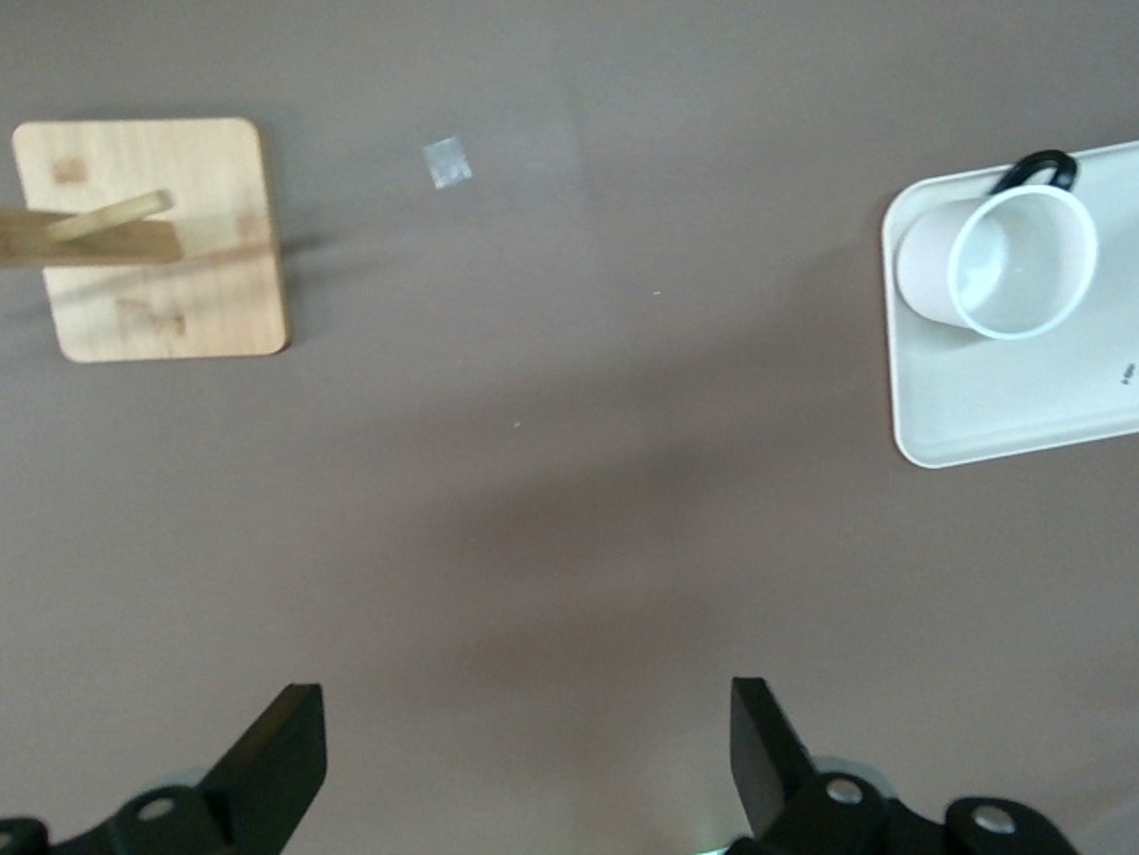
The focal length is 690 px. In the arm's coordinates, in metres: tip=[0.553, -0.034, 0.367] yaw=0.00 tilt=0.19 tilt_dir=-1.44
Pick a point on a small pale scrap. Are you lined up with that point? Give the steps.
Small pale scrap: at (445, 155)
Going straight down, the gripper lands at: (548, 384)
Offset right in the image: about -0.067 m
Offset up in the image: about 0.164 m
Image right, in the arm's axes = (cos(yaw), sin(yaw)) = (cos(0.00), sin(0.00)) = (1.000, 0.000)
Image up, in the arm's axes = (-sin(yaw), cos(yaw)) = (0.000, 1.000)
Move = offset right * image right + offset up * image up = -0.067 * (1.000, 0.000) + 0.164 * (0.000, 1.000) = (-0.067, 0.164) m
Goal = tip + move = (0.553, -0.034) + (-0.067, 0.164) = (0.486, 0.130) m
Length of the move = sqrt((-0.067)^2 + 0.164^2) = 0.177 m
Lined up (within 0.02 m)? 0.177 >= 0.02, so no
